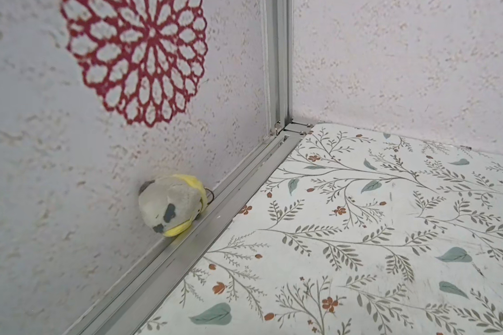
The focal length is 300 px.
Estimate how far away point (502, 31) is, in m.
0.38
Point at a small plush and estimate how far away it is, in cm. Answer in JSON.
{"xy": [172, 197], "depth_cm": 32.0}
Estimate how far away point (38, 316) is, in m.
0.26
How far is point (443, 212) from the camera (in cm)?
32.5
